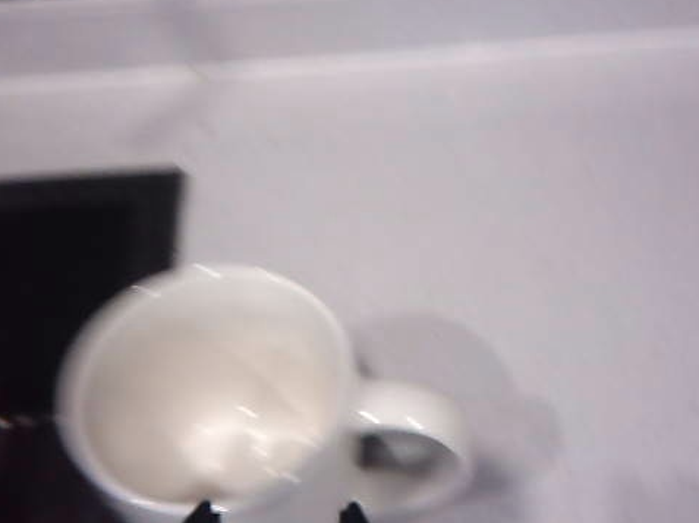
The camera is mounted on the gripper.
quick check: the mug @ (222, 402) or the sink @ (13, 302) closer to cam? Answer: the mug
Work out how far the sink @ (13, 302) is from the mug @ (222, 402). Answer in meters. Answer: 0.251 metres
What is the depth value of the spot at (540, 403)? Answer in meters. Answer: 0.290 metres
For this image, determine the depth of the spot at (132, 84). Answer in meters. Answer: 0.469 metres
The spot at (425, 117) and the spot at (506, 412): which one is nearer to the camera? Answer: the spot at (506, 412)
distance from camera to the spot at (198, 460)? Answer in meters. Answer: 0.244 metres
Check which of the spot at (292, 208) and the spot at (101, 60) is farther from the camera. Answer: the spot at (101, 60)
